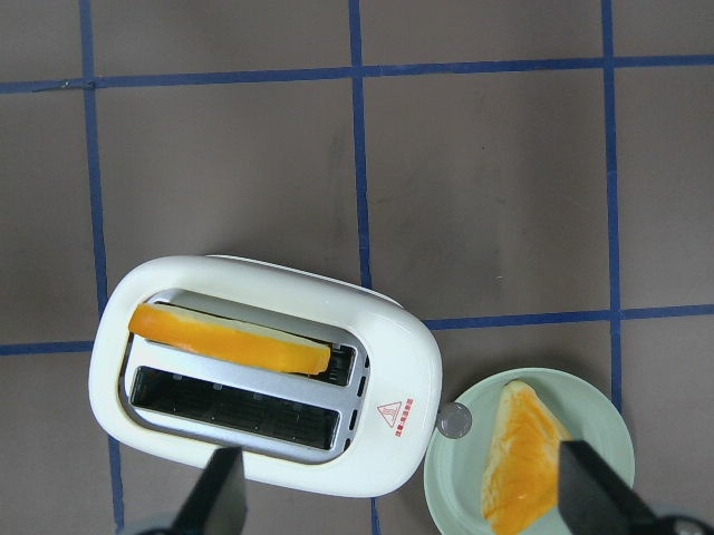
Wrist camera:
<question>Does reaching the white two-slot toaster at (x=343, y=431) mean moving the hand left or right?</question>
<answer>Left</answer>
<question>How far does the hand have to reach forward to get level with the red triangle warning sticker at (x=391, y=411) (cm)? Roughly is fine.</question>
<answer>16 cm</answer>
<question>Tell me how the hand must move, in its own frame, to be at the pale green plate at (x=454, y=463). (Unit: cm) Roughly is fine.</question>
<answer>Right: 8 cm, down: 17 cm, forward: 32 cm</answer>
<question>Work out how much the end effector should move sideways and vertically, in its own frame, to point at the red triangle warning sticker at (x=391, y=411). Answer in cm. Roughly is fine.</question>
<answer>Right: 1 cm, down: 5 cm</answer>
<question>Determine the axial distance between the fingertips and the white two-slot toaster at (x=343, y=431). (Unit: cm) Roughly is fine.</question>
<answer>17 cm</answer>
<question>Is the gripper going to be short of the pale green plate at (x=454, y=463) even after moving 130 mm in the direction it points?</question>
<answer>Yes</answer>
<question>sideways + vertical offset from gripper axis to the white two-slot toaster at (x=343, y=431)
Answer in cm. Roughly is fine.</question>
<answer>Left: 2 cm, down: 7 cm</answer>
